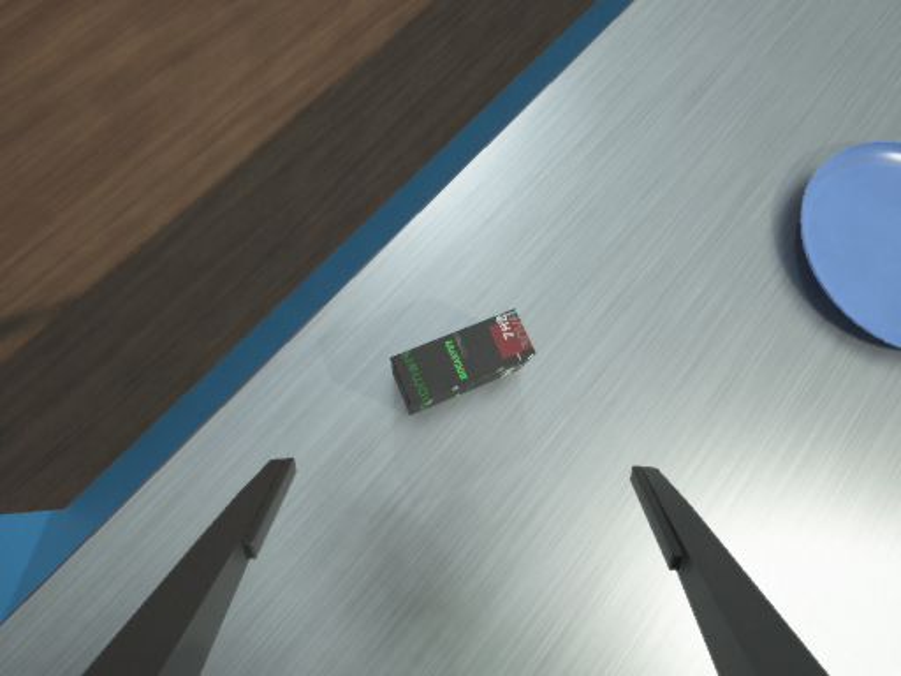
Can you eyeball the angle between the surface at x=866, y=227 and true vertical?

90°

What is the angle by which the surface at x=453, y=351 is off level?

0°

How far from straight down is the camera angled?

16°

